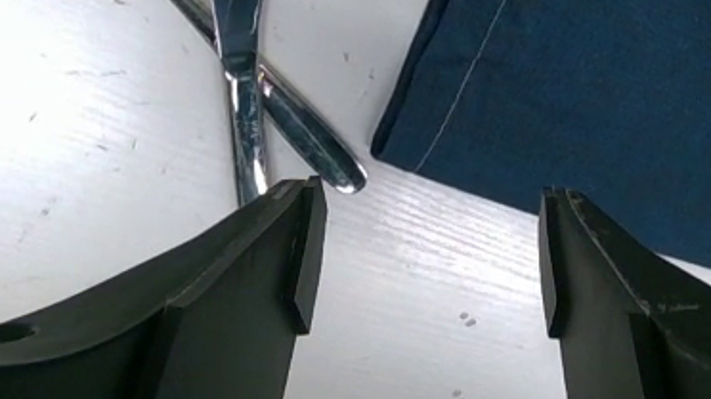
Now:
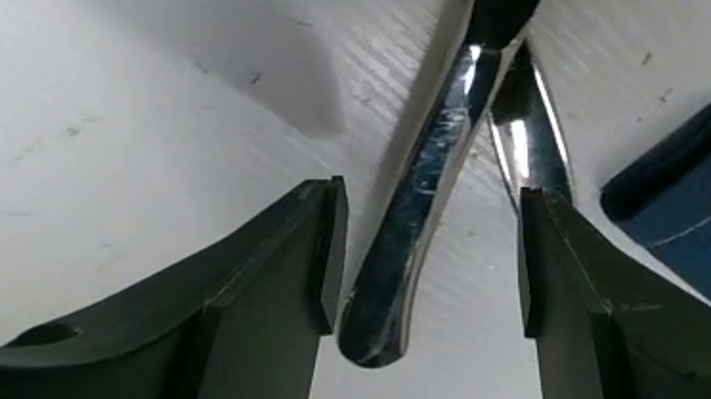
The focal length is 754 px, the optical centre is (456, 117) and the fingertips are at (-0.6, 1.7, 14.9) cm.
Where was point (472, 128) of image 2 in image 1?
[263, 128]
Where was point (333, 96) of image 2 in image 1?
[184, 141]
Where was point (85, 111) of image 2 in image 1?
[47, 196]
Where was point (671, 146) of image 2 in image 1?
[392, 101]
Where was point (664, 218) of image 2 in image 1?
[406, 145]
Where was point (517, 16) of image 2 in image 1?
[246, 54]
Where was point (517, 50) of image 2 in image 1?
[262, 75]
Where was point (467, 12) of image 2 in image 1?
[221, 64]
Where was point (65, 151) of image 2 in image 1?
[48, 225]
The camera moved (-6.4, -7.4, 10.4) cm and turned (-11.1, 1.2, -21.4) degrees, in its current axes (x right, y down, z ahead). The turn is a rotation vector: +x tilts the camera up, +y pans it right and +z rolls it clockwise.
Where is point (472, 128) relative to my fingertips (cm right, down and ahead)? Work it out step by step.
In image 1: (263, 128)
Lens distortion: small
Corrected for the turn = (263, 128) rotated by (11.1, -1.2, 21.4) degrees = (278, -94)
Parallax in y = -94 - 128 = -222 px
Pixels from centre = -94 - 117 = -211 px
Depth = (focal length × move down - pixels from centre × move ahead) / parallax = (754 × (-7.4) - (-211) × 10.4) / (-222) = (-5579.6 - (-2194.4)) / (-222) = -3385.2 / (-222) = 15.2 cm
Right of the camera = (x - centre x) × depth / focal length = (472 - 456) × 15.2 / 754 = 0.3 cm
Down from the camera = (y - centre y) × depth / focal length = (128 - 117) × 15.2 / 754 = 0.2 cm
From the fingertips = (right, down, depth) - fingertips = (0.3, 0.2, 15.2) - (-0.6, 1.7, 14.9) = (0.9, -1.5, 0.3) cm
If I closed now, would that point be between the fingertips? maybe
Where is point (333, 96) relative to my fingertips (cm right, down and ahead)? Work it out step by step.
In image 1: (184, 141)
Lens distortion: small
Corrected for the turn = (184, 141) rotated by (11.1, -1.2, 21.4) degrees = (197, -111)
Parallax in y = -111 - 96 = -207 px
Pixels from centre = -111 - 117 = -228 px
Depth = (focal length × move down - pixels from centre × move ahead) / parallax = (754 × (-7.4) - (-228) × 10.4) / (-207) = (-5579.6 - (-2371.2)) / (-207) = -3208.4 / (-207) = 15.5 cm
Right of the camera = (x - centre x) × depth / focal length = (333 - 456) × 15.5 / 754 = -2.5 cm
Down from the camera = (y - centre y) × depth / focal length = (96 - 117) × 15.5 / 754 = -0.4 cm
From the fingertips = (right, down, depth) - fingertips = (-2.5, -0.4, 15.5) - (-0.6, 1.7, 14.9) = (-1.9, -2.1, 0.6) cm
If I closed now, would that point be between the fingertips? no
